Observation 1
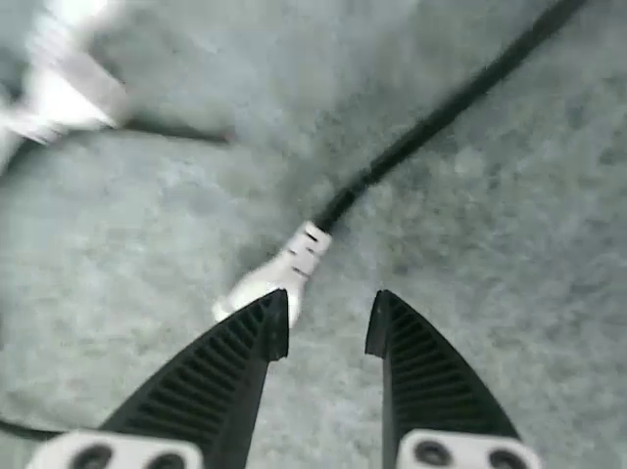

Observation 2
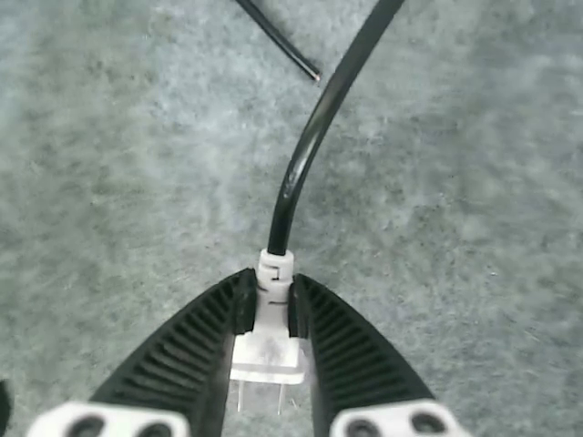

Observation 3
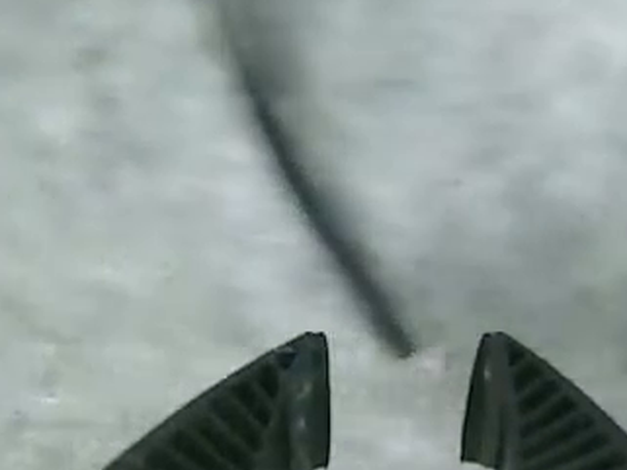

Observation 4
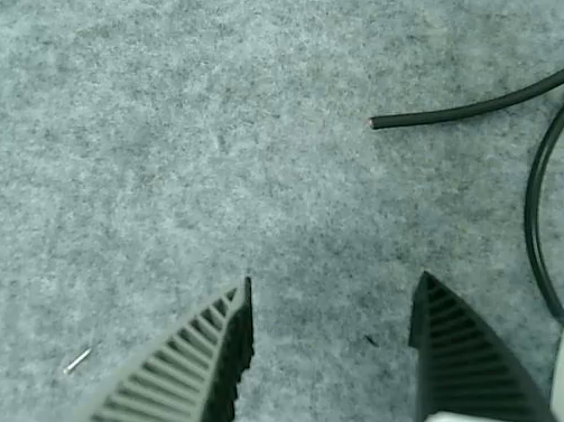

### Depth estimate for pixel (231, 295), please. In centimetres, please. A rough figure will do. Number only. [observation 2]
11

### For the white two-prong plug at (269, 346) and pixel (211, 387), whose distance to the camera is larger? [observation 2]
white two-prong plug at (269, 346)

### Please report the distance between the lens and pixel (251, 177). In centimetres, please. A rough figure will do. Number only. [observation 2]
14

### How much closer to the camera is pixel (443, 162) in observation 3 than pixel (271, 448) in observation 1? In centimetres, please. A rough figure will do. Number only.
2

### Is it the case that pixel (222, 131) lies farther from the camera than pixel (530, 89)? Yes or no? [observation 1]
yes

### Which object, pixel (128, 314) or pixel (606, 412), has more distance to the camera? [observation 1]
pixel (128, 314)

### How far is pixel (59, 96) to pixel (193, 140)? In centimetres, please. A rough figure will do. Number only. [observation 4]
5

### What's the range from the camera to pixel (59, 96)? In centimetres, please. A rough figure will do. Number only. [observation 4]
17

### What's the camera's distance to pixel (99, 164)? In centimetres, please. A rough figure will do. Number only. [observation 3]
14

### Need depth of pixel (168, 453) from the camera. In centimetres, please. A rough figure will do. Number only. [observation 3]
10

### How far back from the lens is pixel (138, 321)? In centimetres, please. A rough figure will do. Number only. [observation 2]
15

